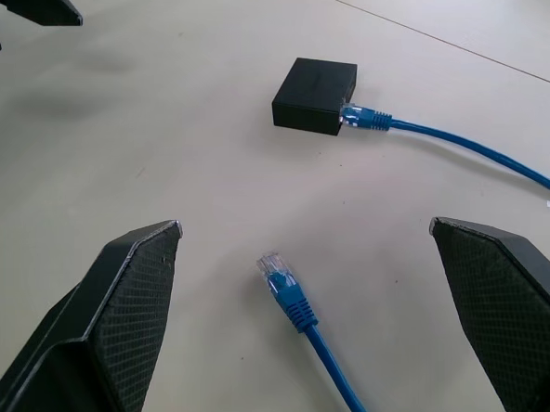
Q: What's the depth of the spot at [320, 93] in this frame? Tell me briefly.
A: Looks like 214 mm.
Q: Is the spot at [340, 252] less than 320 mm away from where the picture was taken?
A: yep
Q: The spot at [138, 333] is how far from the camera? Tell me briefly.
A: Roughly 71 mm from the viewpoint.
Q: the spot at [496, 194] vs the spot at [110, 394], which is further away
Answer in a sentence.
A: The farther one is the spot at [496, 194].
